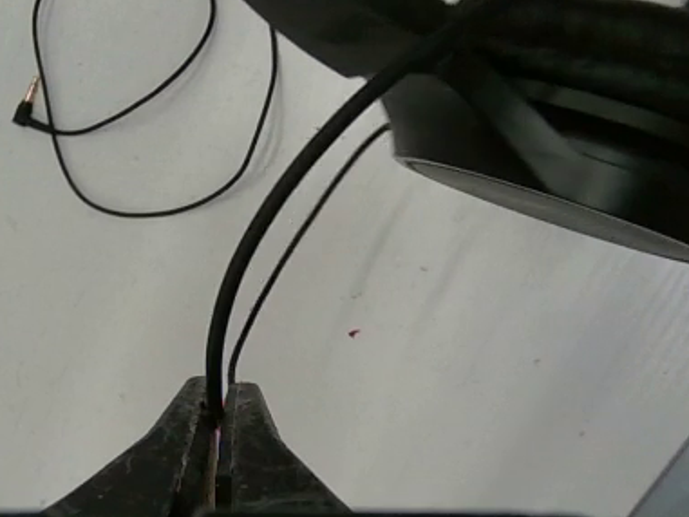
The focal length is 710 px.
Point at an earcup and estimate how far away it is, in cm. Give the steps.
Pixel: (671, 62)
Endpoints: (629, 104), (659, 6)
Size in the image = √((659 − 629)² + (104 − 6)²) = 102 px
Physical size ≈ 1.5 cm
Depth = focal length × physical size ÷ size in the image = 710 × 1.5 ÷ 102 = 10.4 cm
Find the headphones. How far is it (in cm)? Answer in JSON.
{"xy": [651, 129], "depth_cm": 11.0}
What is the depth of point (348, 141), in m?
0.334
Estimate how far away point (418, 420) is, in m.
0.345
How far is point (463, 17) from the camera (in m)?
0.107
